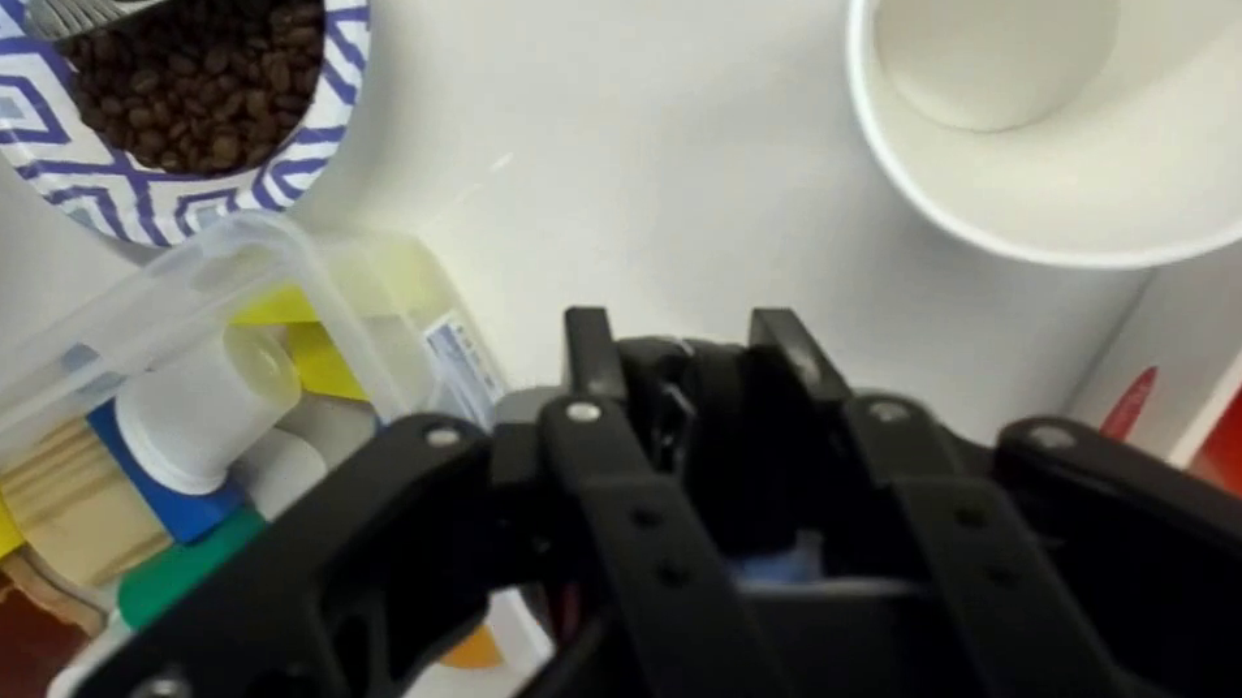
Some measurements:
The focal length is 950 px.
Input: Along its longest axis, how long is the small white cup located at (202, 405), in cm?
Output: About 6.1 centimetres, I think.
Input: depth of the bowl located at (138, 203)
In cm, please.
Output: It's 32.8 centimetres away.
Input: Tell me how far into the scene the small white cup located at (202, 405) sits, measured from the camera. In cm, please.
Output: It's about 32.5 centimetres away.
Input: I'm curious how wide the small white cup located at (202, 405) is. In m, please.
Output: I'd put it at 0.042 metres.
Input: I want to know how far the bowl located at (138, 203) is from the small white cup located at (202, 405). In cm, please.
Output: Somewhere around 7.3 centimetres.
